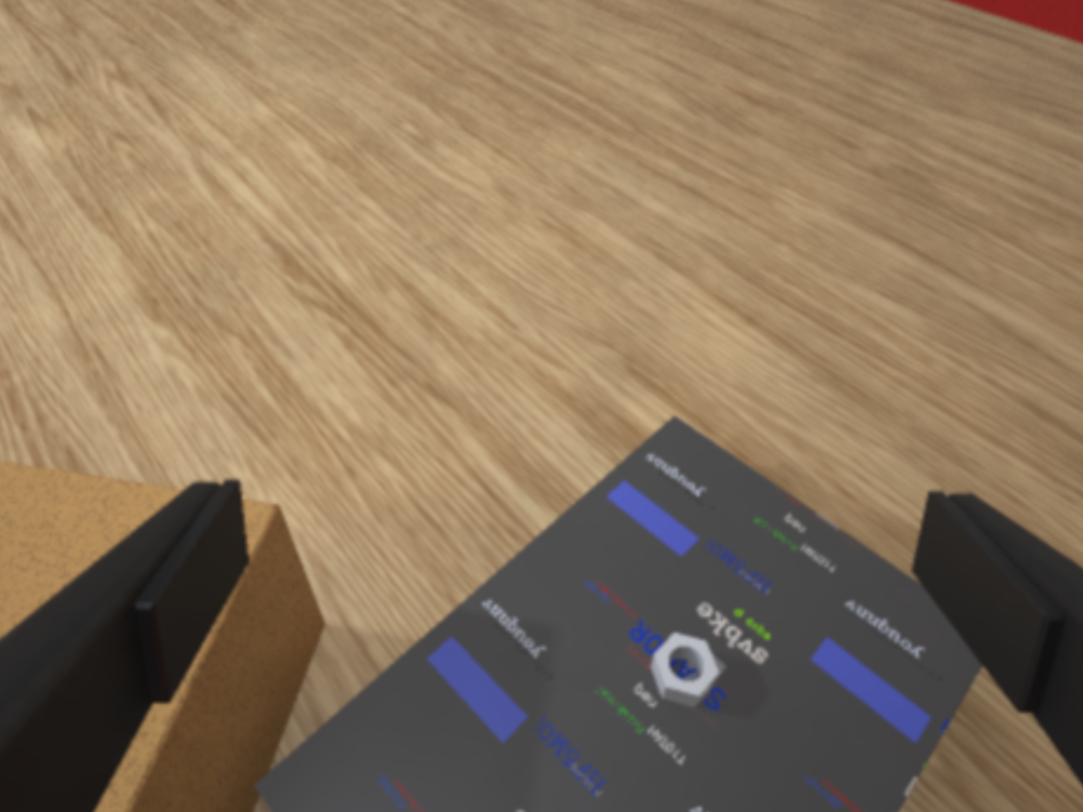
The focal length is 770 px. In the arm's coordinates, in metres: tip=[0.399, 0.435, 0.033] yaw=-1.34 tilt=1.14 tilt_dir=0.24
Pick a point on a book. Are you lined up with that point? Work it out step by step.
Book: pixel (613, 789)
Spot straight below the gripper: (560, 782)
Error right in the image ≈ 0.014 m
Error up in the image ≈ -0.002 m
Image right, in the arm's axes = (cos(yaw), sin(yaw)) = (cos(-1.34), sin(-1.34)) = (0.229, -0.973)
Image up, in the arm's axes = (-sin(yaw), cos(yaw)) = (0.973, 0.229)
Move = error right * image right + error up * image up = 0.014 * (0.229, -0.973) + (-0.002) * (0.973, 0.229) = (0.001, -0.014) m
New position = tip + move = (0.399, 0.435) + (0.001, -0.014) = (0.400, 0.421) m
Length of the move = sqrt(0.001^2 + (-0.014)^2) = 0.014 m
Lined up (within 0.02 m)? 0.014 < 0.02, so yes
